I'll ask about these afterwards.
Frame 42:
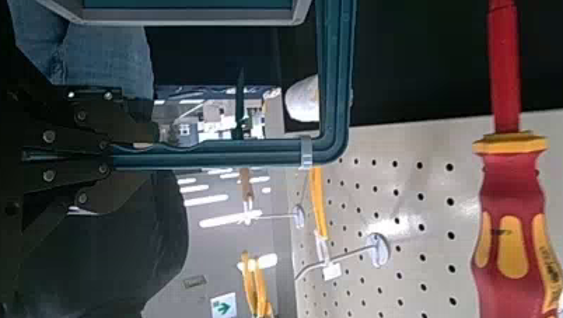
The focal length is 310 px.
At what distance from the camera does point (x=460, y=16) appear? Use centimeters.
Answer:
24.9
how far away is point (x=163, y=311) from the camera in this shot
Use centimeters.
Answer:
318.2
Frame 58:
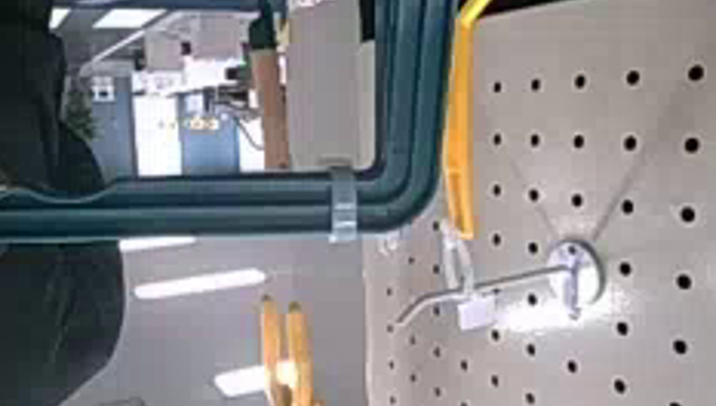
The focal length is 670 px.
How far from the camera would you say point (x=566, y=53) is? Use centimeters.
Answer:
34.1
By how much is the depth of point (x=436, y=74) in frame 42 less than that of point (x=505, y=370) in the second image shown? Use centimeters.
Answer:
12.9
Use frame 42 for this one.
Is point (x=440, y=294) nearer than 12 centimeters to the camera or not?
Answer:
no
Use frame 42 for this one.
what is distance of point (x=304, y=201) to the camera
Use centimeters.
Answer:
47.1
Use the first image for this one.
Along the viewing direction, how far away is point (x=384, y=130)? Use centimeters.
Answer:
31.1
